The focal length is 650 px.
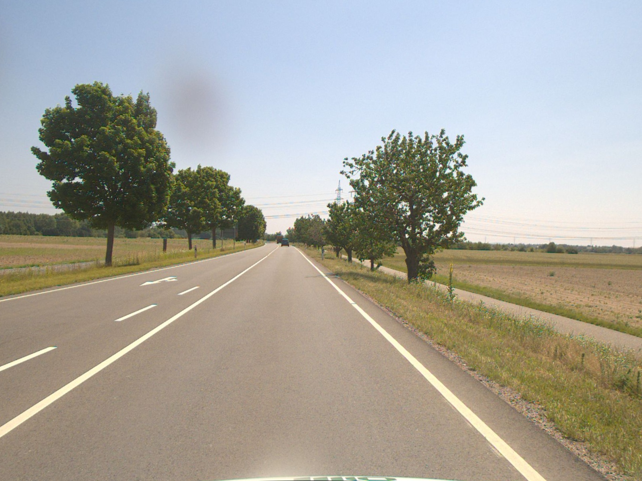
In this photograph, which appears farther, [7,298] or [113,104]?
[113,104]

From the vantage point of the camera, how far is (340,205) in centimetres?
5986

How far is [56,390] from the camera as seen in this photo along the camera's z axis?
649 cm

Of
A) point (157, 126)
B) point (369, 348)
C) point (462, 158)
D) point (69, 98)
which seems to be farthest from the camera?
point (157, 126)

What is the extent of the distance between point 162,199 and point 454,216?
1688cm

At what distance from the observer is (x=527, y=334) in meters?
11.8

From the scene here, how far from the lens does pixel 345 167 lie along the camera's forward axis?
29.3m

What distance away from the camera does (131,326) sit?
11371 mm

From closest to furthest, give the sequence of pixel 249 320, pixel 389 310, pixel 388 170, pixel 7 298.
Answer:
pixel 249 320
pixel 389 310
pixel 7 298
pixel 388 170

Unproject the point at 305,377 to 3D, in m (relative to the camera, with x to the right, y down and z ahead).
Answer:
(-0.18, 1.46, 7.24)

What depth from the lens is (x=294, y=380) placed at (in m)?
7.15

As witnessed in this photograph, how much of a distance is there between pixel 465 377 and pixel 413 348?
2.02 m

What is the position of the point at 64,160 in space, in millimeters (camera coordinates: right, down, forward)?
(-13068, -3907, 32742)

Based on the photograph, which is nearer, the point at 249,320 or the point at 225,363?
the point at 225,363

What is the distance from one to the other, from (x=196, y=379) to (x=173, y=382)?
0.97ft

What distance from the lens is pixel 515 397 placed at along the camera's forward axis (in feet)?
21.2

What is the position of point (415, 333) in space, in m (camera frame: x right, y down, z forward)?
(1.58, 1.48, 10.91)

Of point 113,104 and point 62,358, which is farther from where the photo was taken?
point 113,104

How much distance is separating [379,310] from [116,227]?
90.7 feet

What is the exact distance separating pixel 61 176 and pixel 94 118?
364 cm

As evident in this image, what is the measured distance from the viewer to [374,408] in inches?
237

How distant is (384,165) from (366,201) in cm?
325

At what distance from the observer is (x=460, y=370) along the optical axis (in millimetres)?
7742
